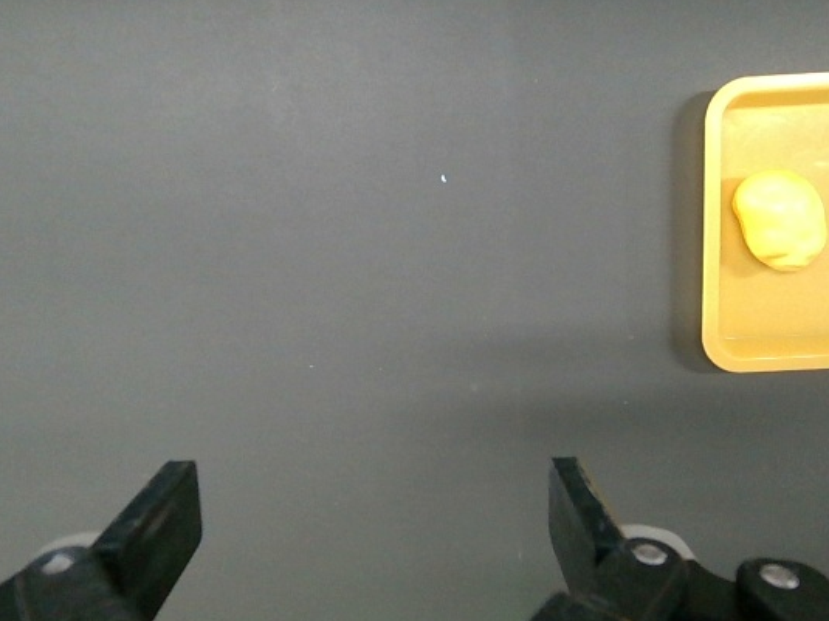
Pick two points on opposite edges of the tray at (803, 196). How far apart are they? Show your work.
Physical size ≈ 25.9 cm
Edges: (803, 75), (803, 367)
Apparent size = 367 - 75 = 292 px
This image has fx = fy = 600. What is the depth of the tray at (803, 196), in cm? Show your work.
Depth = focal length · physical size / apparent size = 600 · 25.9 / 292 = 53.2 cm
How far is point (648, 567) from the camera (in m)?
0.101
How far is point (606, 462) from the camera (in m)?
0.598
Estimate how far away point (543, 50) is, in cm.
54.2
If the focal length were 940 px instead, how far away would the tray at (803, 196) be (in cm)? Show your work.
Depth = focal length · physical size / apparent size = 940 · 25.9 / 292 = 83.4 cm
